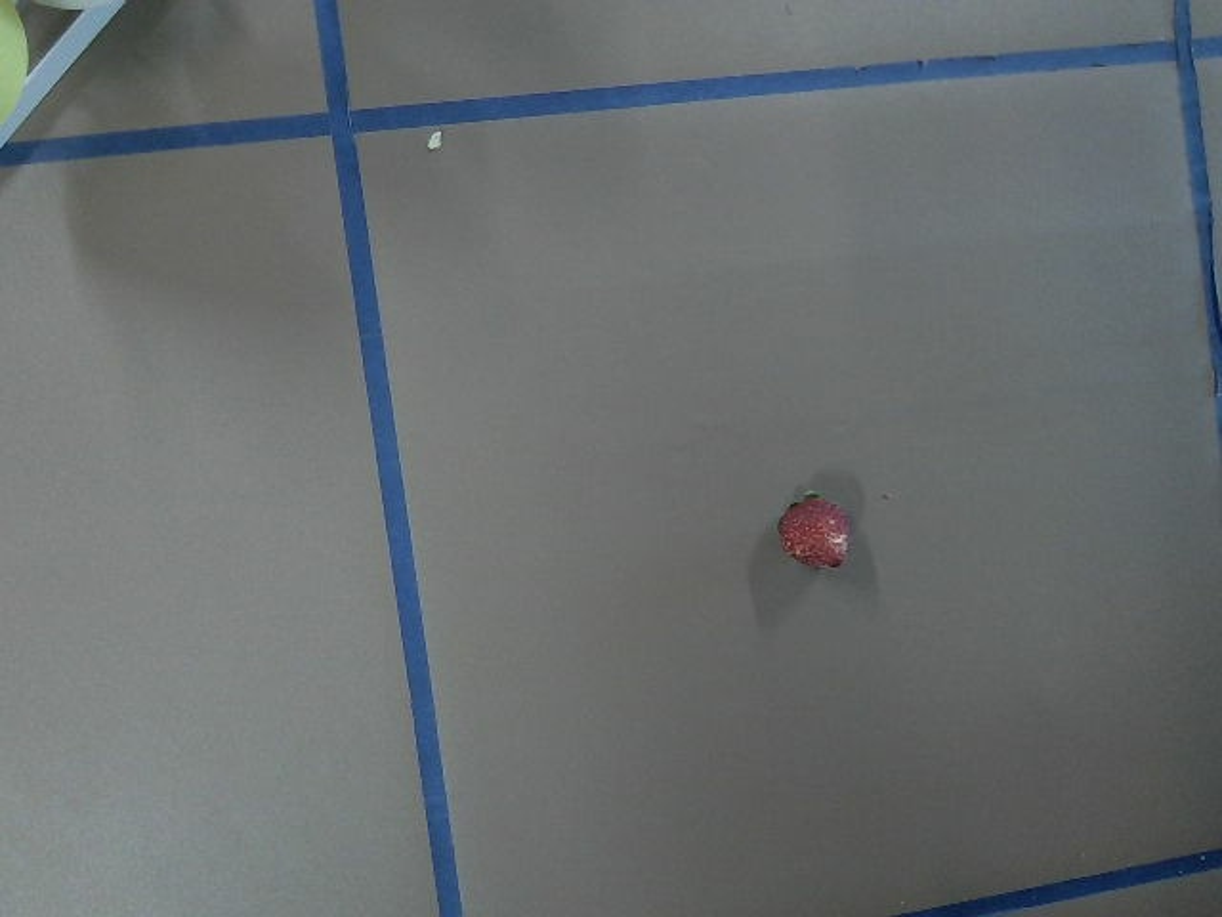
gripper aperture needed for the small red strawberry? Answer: 3.0 centimetres
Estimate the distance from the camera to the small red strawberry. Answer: 38.3 centimetres
